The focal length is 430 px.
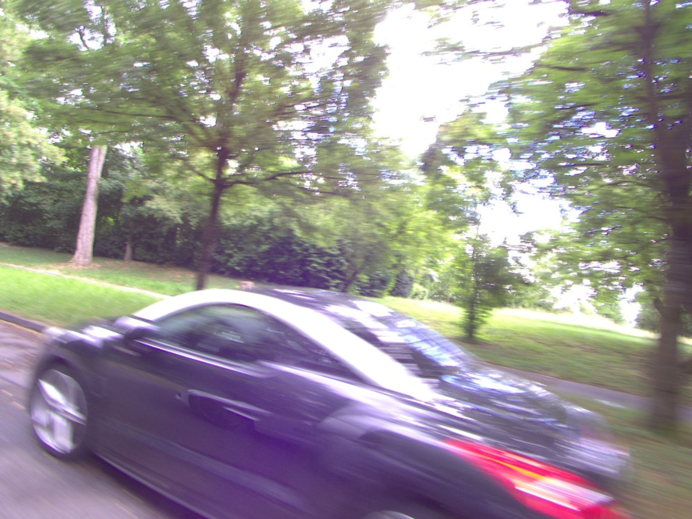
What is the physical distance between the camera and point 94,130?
9.18 m

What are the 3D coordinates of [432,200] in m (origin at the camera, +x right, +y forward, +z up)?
(2.40, 11.89, 1.57)

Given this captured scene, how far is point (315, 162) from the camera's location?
18.4 ft

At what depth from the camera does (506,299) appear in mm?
12079

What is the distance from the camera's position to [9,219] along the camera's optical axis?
24532 millimetres

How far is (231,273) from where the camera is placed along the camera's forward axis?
19613 mm

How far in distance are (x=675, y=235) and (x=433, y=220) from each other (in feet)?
28.3

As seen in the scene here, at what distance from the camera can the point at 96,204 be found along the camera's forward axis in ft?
65.9

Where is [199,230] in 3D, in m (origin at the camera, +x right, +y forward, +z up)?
(-6.76, 19.62, 1.26)

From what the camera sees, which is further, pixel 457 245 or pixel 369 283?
pixel 369 283

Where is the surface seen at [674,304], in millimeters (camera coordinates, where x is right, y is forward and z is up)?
(3554, 4635, -468)

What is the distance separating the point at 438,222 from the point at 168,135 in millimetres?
8809

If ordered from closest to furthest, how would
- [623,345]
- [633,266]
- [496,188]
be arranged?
[496,188], [623,345], [633,266]

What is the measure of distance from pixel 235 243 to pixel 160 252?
476 cm

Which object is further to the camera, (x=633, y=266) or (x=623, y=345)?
(x=633, y=266)

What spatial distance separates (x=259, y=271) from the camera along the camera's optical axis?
18828 mm

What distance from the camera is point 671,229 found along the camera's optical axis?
4758 millimetres

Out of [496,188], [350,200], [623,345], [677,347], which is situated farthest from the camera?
[623,345]

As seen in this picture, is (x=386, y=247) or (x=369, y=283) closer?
(x=386, y=247)

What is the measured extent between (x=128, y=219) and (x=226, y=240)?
610 cm

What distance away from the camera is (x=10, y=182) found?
1188cm

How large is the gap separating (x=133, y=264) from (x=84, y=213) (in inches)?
121

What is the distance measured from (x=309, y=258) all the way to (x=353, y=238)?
13.9 feet
